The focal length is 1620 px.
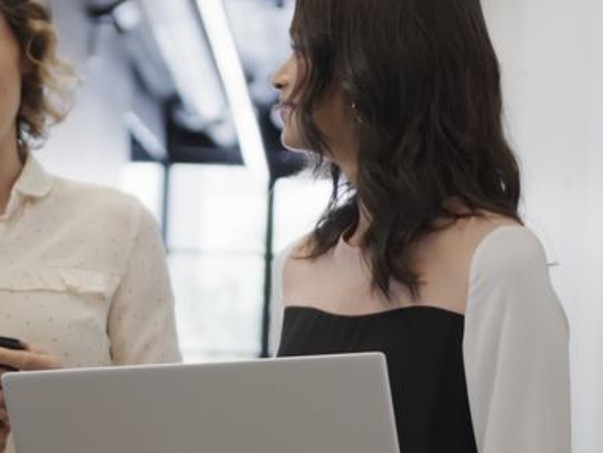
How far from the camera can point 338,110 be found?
2.07 meters

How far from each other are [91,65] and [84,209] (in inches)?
336

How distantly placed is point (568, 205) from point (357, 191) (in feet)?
3.78

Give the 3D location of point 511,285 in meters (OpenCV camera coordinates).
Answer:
(0.24, 0.07, 1.85)

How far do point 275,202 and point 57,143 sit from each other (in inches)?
313

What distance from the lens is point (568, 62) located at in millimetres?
3099

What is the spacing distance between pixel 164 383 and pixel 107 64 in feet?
34.5

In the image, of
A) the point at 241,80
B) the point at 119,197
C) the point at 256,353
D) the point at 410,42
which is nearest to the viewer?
the point at 410,42

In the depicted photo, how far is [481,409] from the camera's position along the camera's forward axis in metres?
1.87

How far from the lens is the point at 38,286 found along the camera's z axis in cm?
258

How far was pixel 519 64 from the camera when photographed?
3.93 metres

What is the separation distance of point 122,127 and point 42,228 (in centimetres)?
1105

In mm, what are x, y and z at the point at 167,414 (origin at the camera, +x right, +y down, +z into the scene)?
(-144, 200, 1738)

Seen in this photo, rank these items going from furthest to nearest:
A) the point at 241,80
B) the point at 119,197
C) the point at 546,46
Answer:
1. the point at 241,80
2. the point at 546,46
3. the point at 119,197

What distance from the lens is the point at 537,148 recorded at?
363 centimetres

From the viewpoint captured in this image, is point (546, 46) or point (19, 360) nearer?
point (19, 360)

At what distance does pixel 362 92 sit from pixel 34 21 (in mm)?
977

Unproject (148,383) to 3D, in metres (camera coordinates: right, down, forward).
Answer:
(-0.16, 0.17, 1.73)

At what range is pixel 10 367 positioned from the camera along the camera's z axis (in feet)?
7.50

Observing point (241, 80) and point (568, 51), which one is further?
point (241, 80)

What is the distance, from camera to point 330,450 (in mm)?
1722

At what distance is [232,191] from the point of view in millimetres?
18850
